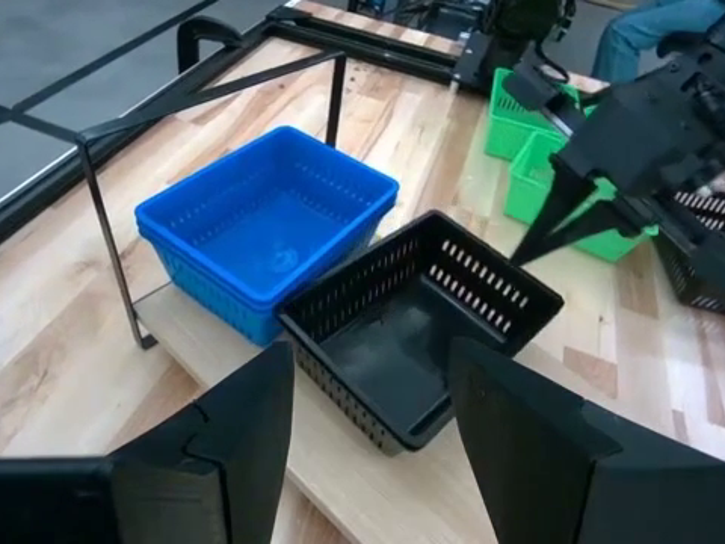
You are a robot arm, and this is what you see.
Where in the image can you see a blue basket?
(266, 227)
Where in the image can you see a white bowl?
I don't see a white bowl.
